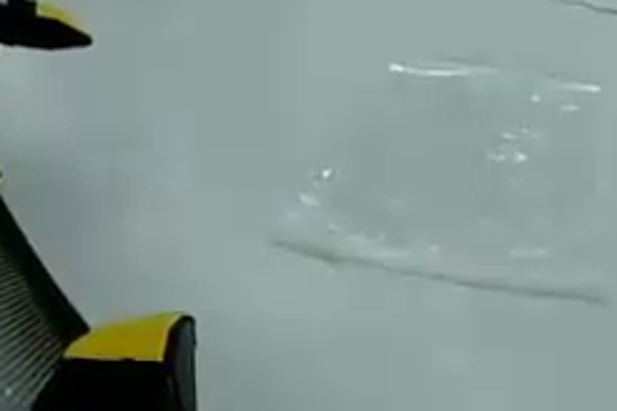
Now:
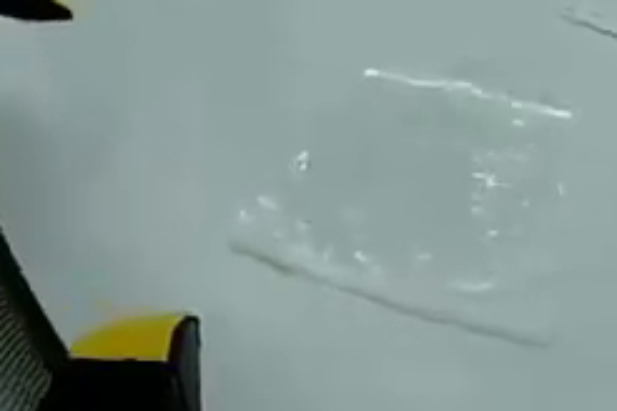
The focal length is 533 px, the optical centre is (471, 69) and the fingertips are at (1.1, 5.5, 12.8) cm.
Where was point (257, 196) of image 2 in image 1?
[297, 195]
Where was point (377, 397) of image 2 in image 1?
[442, 370]
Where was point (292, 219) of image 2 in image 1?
[338, 212]
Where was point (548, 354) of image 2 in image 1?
[599, 312]
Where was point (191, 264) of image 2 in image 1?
[234, 262]
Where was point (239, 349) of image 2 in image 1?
[290, 336]
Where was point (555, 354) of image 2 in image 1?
[606, 312]
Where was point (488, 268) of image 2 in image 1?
[529, 237]
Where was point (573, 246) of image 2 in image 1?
[612, 207]
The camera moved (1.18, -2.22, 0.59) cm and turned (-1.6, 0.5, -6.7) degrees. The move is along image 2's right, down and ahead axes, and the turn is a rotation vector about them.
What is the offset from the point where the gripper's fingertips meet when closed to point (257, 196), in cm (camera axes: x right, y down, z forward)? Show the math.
Match in image 1: (297, 195)
Lens distortion: too large to triangulate
Depth ≈ 28.3 cm
Right of the camera ≈ -12.3 cm
Down from the camera ≈ 7.3 cm
Offset = (right, down, depth) - fingertips = (-12.3, 7.3, 28.3) - (1.1, 5.5, 12.8) = (-13.4, 1.8, 15.5) cm
If I closed now, would that point be between the fingertips? no
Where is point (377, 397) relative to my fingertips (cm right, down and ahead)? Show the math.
Match in image 1: (442, 370)
Lens distortion: too large to triangulate
Depth ≈ 18.9 cm
Right of the camera ≈ -3.9 cm
Down from the camera ≈ 13.6 cm
Offset = (right, down, depth) - fingertips = (-3.9, 13.6, 18.9) - (1.1, 5.5, 12.8) = (-5.0, 8.1, 6.1) cm
If I closed now, would that point be between the fingertips? no
